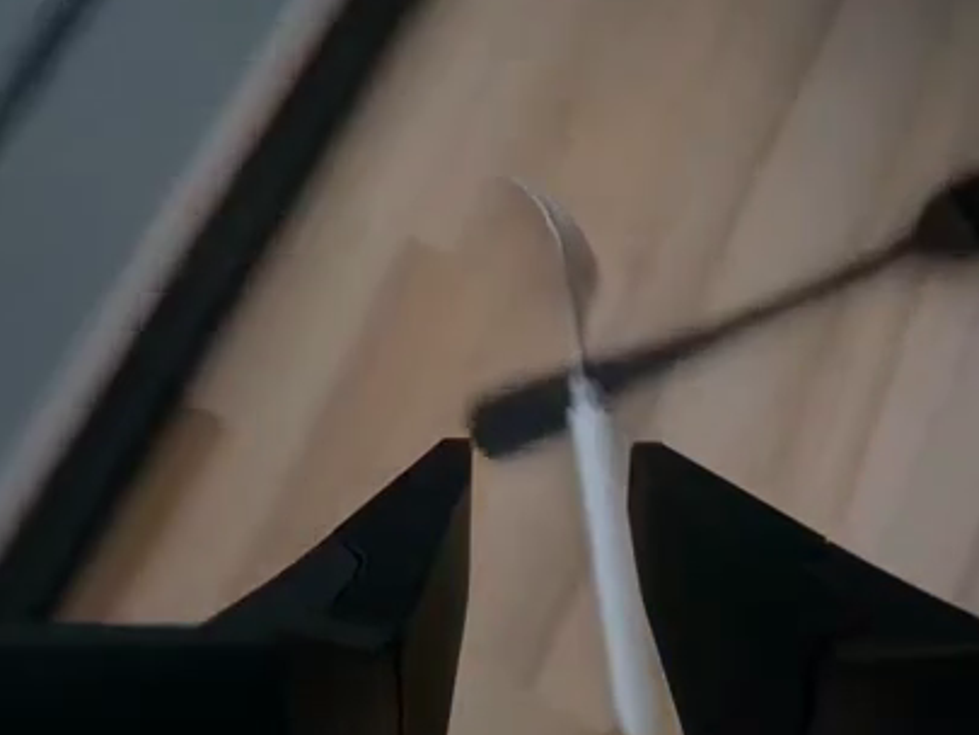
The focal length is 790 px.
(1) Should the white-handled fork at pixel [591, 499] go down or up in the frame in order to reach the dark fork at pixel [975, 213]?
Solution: Up
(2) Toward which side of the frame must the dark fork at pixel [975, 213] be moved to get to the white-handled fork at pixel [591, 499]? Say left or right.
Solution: Left
